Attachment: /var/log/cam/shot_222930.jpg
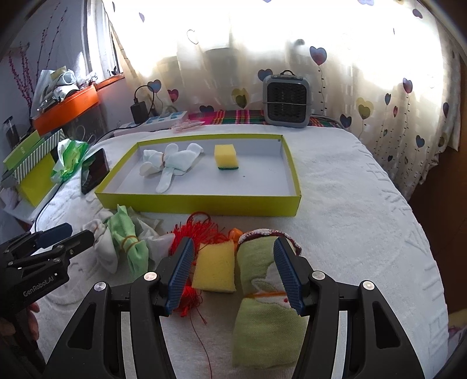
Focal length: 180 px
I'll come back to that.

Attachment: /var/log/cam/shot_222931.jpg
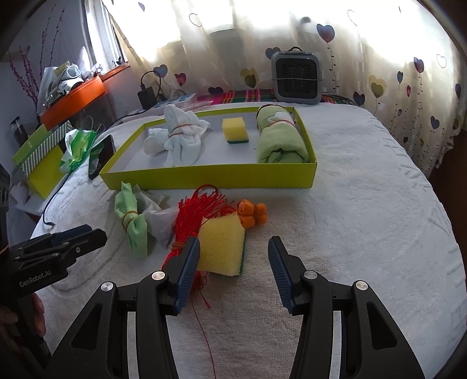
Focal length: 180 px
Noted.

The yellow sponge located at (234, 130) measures 3.1 cm across.
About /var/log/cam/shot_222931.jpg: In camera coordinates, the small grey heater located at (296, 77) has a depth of 32.2 cm.
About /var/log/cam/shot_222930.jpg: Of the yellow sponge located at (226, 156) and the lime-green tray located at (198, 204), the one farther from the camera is the yellow sponge.
